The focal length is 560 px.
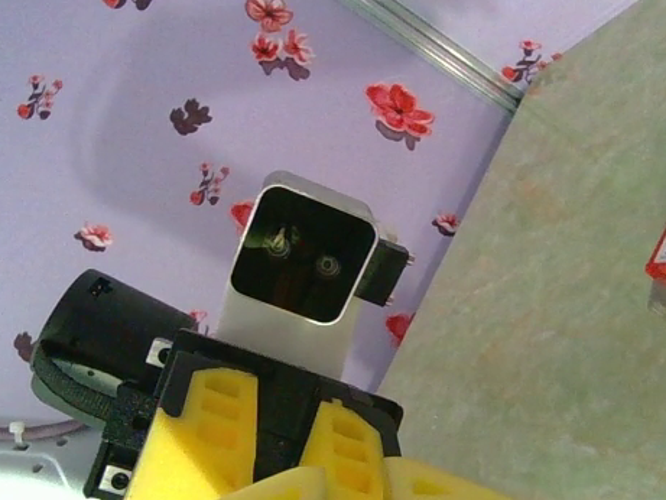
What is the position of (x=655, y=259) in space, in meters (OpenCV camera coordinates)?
(0.206, 0.006, 0.354)

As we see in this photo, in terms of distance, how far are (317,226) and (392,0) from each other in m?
0.771

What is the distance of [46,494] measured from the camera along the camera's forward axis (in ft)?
0.998

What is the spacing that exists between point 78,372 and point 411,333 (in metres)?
0.519

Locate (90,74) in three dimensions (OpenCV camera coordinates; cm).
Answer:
(-33.1, -23.9, 77.7)

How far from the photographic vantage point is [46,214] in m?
0.744

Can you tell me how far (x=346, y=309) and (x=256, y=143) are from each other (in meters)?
0.654

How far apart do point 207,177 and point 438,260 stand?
0.365 m

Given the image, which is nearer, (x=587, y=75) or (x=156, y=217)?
(x=587, y=75)

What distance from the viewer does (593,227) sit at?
47.9cm

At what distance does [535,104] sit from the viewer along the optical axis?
30.24 inches

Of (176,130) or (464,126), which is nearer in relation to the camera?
(176,130)

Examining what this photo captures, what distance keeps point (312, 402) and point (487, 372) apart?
13.86 inches

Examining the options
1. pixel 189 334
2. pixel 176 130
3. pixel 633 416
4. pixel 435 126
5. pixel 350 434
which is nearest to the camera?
pixel 350 434

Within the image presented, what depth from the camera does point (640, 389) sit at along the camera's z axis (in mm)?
334

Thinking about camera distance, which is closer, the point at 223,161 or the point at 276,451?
the point at 276,451

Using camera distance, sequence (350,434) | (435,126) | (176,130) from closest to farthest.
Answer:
(350,434)
(176,130)
(435,126)

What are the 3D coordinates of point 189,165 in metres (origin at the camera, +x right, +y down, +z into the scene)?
(-0.199, -0.117, 0.794)

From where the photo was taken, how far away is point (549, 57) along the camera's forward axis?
0.799 metres

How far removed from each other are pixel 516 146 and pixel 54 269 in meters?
0.631

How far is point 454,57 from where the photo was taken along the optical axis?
885mm

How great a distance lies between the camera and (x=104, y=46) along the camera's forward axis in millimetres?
785

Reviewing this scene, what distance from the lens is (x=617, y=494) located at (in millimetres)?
307
